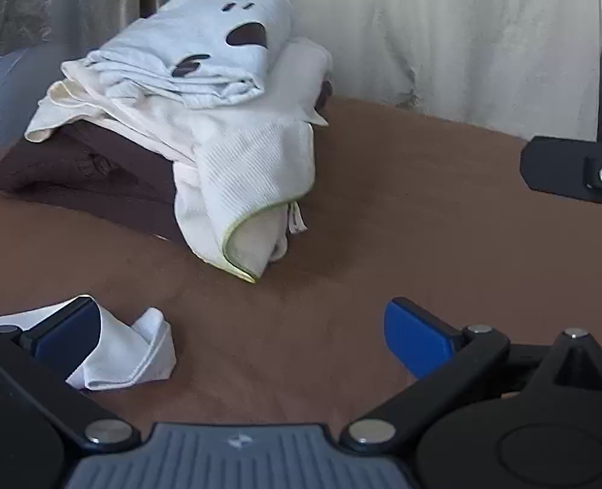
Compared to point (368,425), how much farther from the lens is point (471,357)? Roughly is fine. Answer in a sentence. Compared with point (368,425), point (471,357) is farther from the lens by 21 mm.
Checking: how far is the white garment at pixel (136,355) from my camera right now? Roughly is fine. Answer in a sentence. The camera is separated from the white garment at pixel (136,355) by 283 mm.
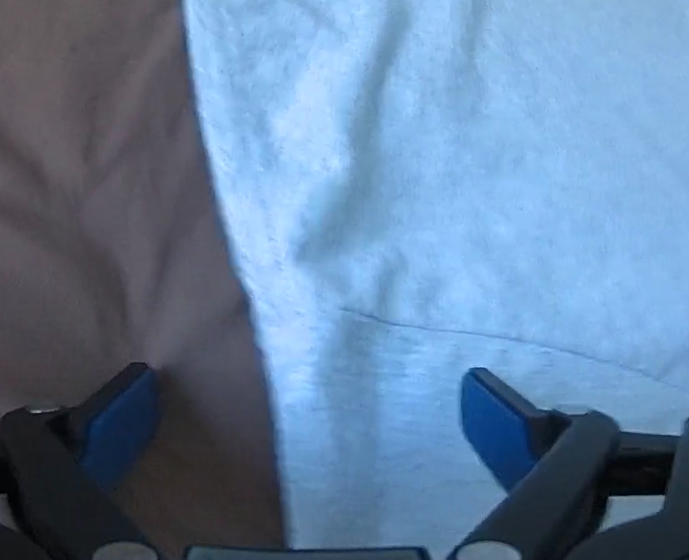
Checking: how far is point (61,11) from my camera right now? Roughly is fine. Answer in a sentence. The camera is separated from point (61,11) by 192 mm.
